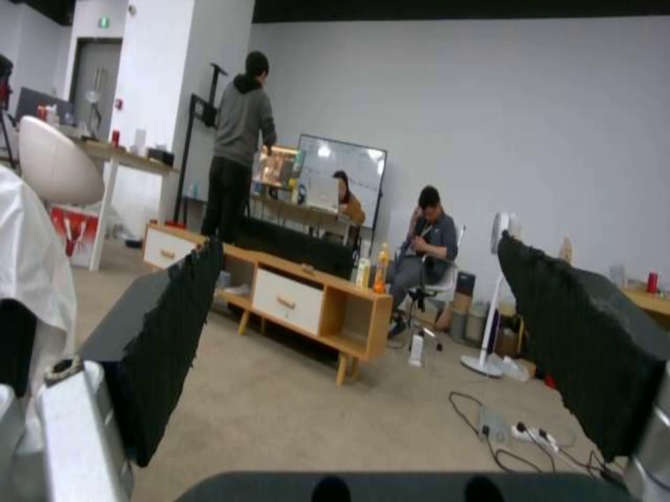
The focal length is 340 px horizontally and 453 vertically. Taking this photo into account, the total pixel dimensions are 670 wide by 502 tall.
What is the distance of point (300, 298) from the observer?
1863 mm

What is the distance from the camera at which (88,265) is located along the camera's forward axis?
98.07 inches

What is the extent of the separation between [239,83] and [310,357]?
192.7cm

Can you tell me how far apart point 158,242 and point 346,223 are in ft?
5.733

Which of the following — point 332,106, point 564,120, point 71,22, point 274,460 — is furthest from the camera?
point 71,22

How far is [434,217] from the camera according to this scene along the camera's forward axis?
314.4 centimetres

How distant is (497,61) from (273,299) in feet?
12.873

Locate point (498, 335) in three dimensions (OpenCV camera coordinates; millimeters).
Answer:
(1553, 626, 3232)

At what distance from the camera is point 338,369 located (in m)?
1.966

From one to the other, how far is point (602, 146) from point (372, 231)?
2.762 meters

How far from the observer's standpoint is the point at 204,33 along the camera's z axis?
13.613ft

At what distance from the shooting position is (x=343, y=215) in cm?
331.4

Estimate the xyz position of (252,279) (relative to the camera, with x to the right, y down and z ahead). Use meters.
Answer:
(-0.543, 0.153, 2.180)

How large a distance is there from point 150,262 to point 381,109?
3628 mm

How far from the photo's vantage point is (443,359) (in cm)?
281.2

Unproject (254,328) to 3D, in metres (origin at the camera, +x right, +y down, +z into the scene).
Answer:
(-0.548, 0.400, 2.256)

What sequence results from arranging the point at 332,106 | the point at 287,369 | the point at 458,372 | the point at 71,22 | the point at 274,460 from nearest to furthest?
the point at 274,460, the point at 287,369, the point at 458,372, the point at 332,106, the point at 71,22

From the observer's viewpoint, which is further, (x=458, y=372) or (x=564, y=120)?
(x=564, y=120)

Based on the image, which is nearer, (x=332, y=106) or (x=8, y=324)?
(x=8, y=324)

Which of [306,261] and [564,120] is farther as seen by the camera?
[564,120]

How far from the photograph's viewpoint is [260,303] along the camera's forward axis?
1.970 metres

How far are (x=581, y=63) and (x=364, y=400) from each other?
13.543ft

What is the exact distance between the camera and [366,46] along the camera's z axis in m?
5.097
